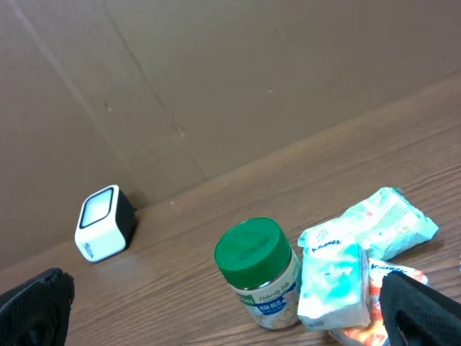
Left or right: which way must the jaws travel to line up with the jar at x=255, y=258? right
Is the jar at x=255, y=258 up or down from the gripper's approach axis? down
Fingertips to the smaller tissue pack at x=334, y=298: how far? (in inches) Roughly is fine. 6
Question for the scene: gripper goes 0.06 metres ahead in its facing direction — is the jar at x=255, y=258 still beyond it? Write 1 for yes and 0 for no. 1
